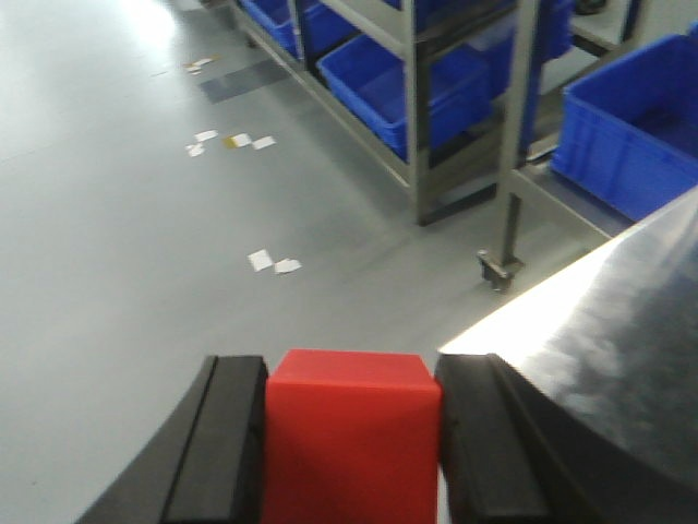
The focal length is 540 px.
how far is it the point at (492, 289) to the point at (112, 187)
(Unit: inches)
Roughly 45.5 inches.

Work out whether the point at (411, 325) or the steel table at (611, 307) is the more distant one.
The point at (411, 325).

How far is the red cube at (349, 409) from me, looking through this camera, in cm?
Roughly 10.0 centimeters.

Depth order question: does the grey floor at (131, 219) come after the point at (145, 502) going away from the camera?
Yes.

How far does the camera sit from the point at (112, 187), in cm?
Roughly 164.8 centimeters.

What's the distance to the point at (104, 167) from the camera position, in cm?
Roughly 171.7 centimeters.

